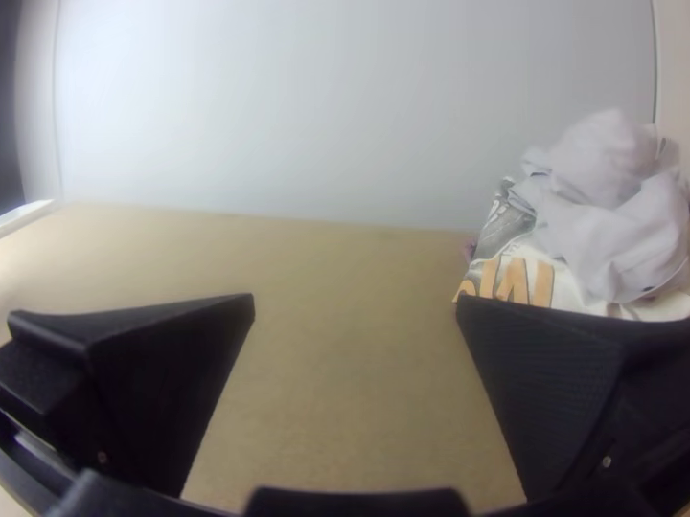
The point at x=547, y=31 appears at a camera distance of 43.4cm.
The range from the camera to the point at x=308, y=236 is 53.2cm.
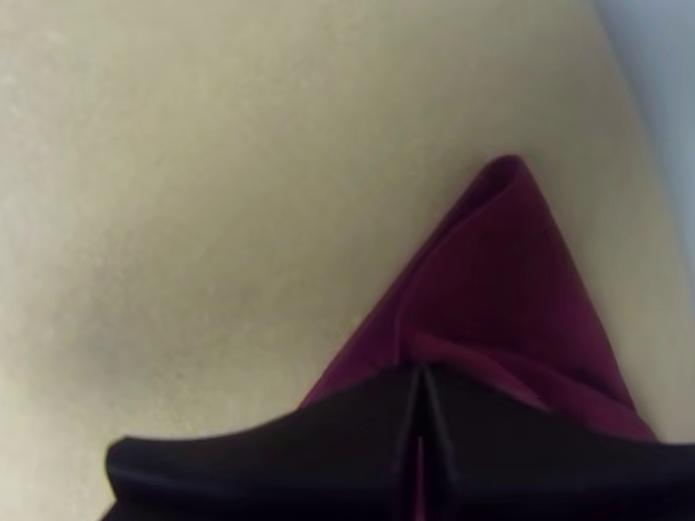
The point at x=279, y=57 appears at a camera distance of 9.8cm.
The range from the camera to the point at x=201, y=450 is 5.2cm.
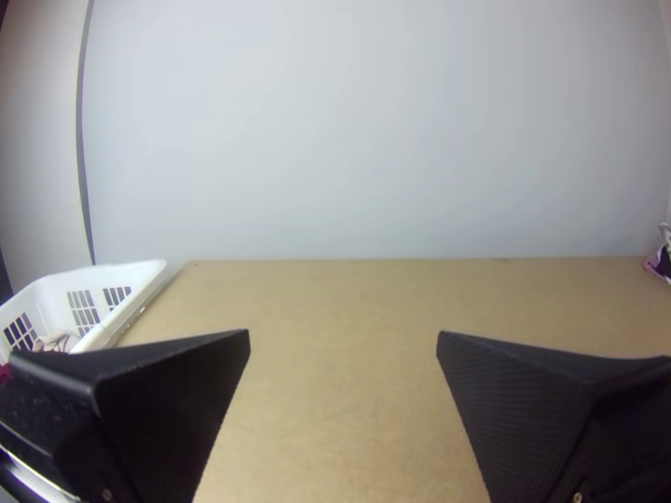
The point at x=415, y=43 appears at a camera distance of 55.5cm.
The range from the camera to the point at x=560, y=445 is 4.3cm.
